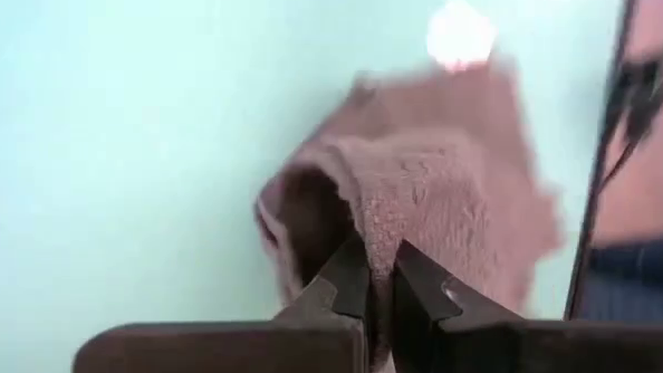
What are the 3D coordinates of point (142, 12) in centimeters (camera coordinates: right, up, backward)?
(-12.5, 11.5, -24.0)

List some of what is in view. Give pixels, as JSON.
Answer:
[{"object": "towel", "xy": [366, 232]}]

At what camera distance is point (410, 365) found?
7.3 cm

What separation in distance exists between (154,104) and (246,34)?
0.08 meters

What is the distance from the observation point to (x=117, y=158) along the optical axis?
225 millimetres

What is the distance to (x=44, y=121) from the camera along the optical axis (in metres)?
0.22

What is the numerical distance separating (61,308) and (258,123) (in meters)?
0.16

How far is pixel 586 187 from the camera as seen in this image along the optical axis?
1.176 ft

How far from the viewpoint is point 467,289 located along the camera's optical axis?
0.223ft

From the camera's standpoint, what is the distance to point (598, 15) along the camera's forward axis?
38.7 centimetres

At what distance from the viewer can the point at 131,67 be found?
0.23m

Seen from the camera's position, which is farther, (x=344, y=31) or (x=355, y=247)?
(x=344, y=31)

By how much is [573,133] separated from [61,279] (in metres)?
0.44

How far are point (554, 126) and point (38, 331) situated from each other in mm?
437

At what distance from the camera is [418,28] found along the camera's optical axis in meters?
0.32

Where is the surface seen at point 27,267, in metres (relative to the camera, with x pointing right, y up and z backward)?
(-0.170, -0.045, -0.205)

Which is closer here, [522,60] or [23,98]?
[23,98]

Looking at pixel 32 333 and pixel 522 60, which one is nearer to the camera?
pixel 32 333
